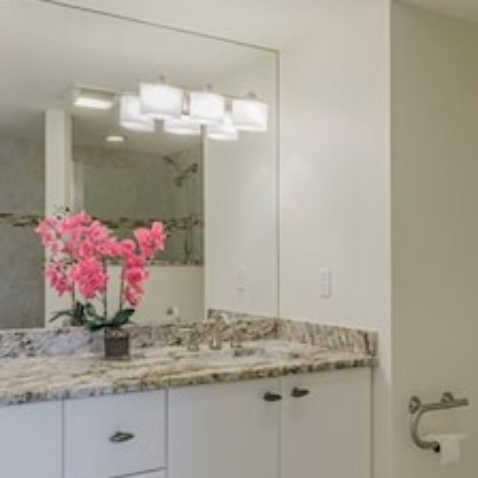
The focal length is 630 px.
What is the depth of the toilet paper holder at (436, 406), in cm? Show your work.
Edge pixels: (440, 394), (440, 452)
Physical size ≈ 22.6 cm
Apparent size = 452 − 394 = 58 px
Depth = focal length × physical size / apparent size = 630 × 22.6 / 58 = 245.5 cm
